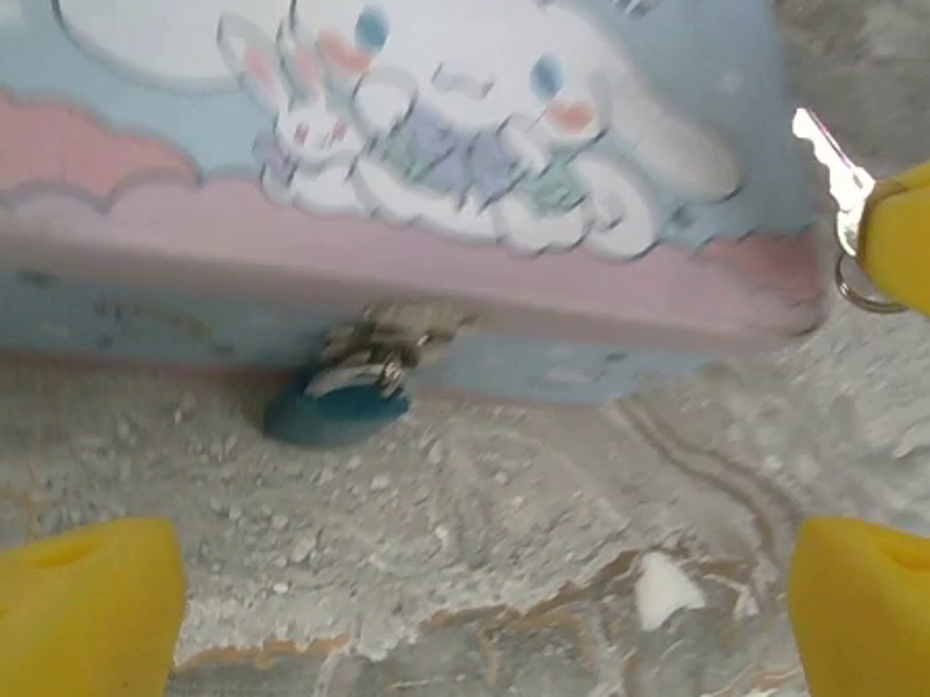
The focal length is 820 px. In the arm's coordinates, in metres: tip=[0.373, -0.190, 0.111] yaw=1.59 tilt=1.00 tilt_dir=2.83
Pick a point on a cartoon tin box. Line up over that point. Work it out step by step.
Cartoon tin box: pixel (359, 71)
Where the gripper would land: (280, 611)
Offset right in the picture ≈ -0.015 m, ignoring height (the point only appears right of the landing spot because of the viewpoint)
Offset up in the picture ≈ 0.077 m
Picture right, in the arm's axes = (cos(yaw), sin(yaw)) = (cos(1.59), sin(1.59)) = (-0.019, 1.000)
Picture up, in the arm's axes = (-sin(yaw), cos(yaw)) = (-1.000, -0.019)
Move = offset right · picture right + offset up · picture up = -0.015 · (-0.019, 1.000) + 0.077 · (-1.000, -0.019) = (-0.077, -0.016) m
Target = tip + move = (0.373, -0.190) + (-0.077, -0.016) = (0.296, -0.206) m
Length of the move = √((-0.077)² + (-0.016)²) = 0.079 m
Lined up to begin with (within 0.02 m)? 0.079 ≥ 0.02, so no
